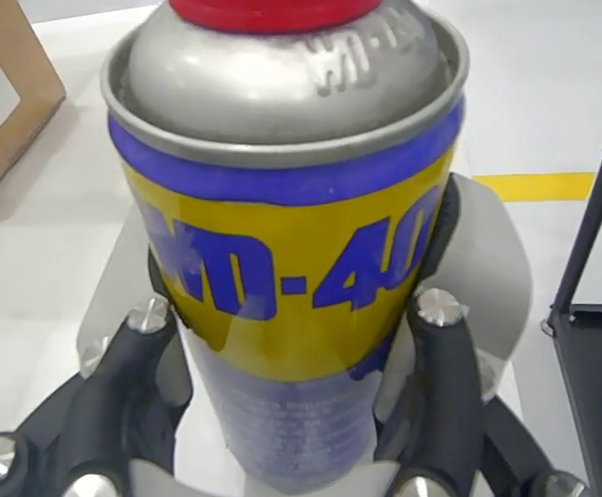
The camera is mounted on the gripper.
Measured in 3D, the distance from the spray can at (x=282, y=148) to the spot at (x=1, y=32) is 402 mm.
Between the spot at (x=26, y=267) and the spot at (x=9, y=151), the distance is 134 mm.
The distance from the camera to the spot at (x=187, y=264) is 79 mm.
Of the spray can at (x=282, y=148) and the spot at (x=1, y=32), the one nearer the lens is the spray can at (x=282, y=148).
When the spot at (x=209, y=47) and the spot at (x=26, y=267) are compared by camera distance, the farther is the spot at (x=26, y=267).
